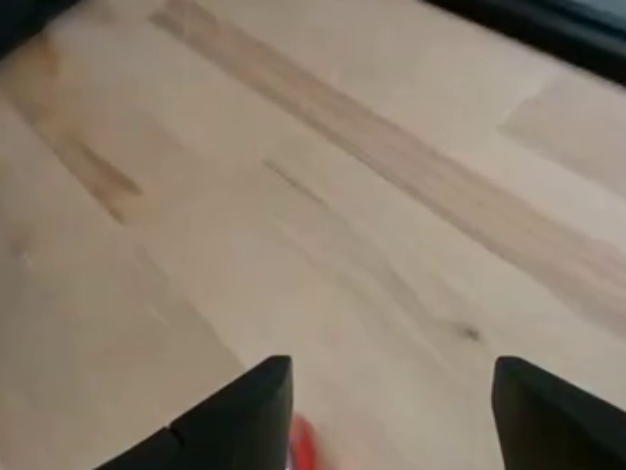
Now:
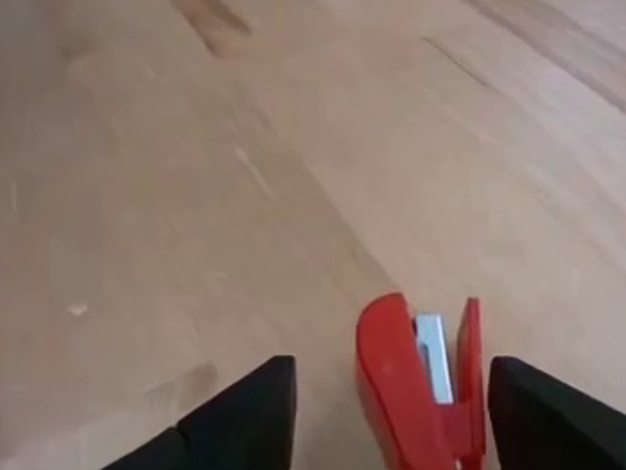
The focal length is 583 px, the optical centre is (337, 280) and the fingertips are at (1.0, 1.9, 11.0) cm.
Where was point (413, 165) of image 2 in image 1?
[267, 286]
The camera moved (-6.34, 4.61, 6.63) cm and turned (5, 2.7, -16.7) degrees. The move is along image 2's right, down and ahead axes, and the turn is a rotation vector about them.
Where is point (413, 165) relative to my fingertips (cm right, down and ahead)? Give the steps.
In image 1: (267, 286)
Lens distortion: small
With the camera's turn undone = (267, 286) rotated by (-5, -2.7, 16.7) degrees = (233, 312)
Disparity in x = 233 - 413 = -180 px
Pixels from centre = 233 - 337 = -104 px
Depth = (focal length × move right - pixels from centre × move ahead) / disparity = (583 × (-6.34) - (-104) × 6.63) / (-180) = (-3696.22 - (-689.52)) / (-180) = -3006.7 / (-180) = 16.7 cm
Right of the camera = (x - centre x) × depth / focal length = (413 - 337) × 16.7 / 583 = 2.2 cm
Down from the camera = (y - centre y) × depth / focal length = (165 - 280) × 16.7 / 583 = -3.3 cm
Offset = (right, down, depth) - fingertips = (2.2, -3.3, 16.7) - (1.0, 1.9, 11.0) = (1.2, -5.2, 5.7) cm
Between the fingers? no
